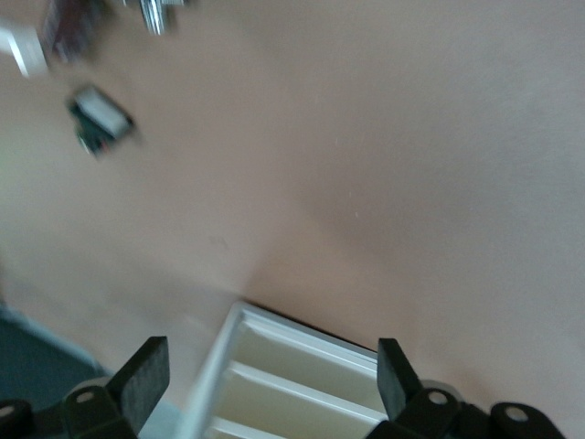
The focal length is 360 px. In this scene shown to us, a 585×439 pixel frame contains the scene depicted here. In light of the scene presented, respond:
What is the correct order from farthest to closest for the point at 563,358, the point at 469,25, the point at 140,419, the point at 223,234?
1. the point at 563,358
2. the point at 223,234
3. the point at 469,25
4. the point at 140,419

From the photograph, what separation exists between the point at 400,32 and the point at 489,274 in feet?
0.908

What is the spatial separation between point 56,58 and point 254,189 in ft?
0.709

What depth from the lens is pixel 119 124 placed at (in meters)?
0.344

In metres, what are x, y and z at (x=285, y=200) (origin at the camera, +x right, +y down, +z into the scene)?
(-0.010, -0.024, 0.380)

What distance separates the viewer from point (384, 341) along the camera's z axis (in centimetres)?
14.6

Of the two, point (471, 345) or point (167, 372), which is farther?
point (471, 345)

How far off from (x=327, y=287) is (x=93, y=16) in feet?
1.197

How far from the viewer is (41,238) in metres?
0.498

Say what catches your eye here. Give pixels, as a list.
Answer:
- drawer fronts (302,371)

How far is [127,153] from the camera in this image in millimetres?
376

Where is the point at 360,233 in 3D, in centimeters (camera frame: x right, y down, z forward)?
(7.2, 1.1, 39.0)

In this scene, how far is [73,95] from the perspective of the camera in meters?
0.342

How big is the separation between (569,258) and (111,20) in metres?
0.484

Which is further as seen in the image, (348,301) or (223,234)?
(348,301)

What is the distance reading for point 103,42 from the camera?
0.304 metres

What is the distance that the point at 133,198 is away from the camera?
417mm

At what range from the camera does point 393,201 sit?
0.356 meters
